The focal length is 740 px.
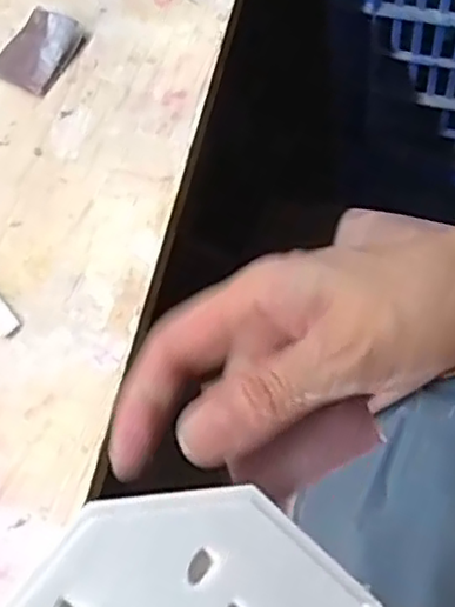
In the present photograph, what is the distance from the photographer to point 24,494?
1.131 feet

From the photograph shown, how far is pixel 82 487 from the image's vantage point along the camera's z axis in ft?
1.127

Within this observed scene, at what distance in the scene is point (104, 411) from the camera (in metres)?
0.352

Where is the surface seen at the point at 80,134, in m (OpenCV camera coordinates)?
(-0.079, -0.093, 0.403)

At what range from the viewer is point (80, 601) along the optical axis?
220mm

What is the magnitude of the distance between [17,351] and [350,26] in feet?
1.351

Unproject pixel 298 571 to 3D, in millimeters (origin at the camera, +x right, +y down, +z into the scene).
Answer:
(22, 77, 236)

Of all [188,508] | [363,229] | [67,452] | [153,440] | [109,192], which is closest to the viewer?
[188,508]

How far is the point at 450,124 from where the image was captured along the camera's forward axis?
71.8cm

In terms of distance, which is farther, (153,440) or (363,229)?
(363,229)

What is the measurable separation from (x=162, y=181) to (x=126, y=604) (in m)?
0.219

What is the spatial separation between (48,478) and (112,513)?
0.417 feet

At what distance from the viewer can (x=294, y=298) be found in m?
0.252

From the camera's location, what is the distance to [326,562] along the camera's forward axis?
0.239m

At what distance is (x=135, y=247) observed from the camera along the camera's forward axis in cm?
37.6

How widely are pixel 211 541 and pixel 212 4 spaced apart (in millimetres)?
310

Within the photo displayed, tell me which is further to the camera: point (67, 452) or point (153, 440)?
point (67, 452)

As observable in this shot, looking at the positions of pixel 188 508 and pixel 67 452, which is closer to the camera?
pixel 188 508

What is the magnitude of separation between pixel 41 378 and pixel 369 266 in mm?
176

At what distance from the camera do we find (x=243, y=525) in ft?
0.775

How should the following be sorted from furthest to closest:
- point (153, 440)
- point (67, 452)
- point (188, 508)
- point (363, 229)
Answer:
point (363, 229), point (67, 452), point (153, 440), point (188, 508)

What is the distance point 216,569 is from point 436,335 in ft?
0.314

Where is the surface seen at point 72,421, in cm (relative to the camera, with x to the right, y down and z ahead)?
(-6.7, 4.9, 35.2)
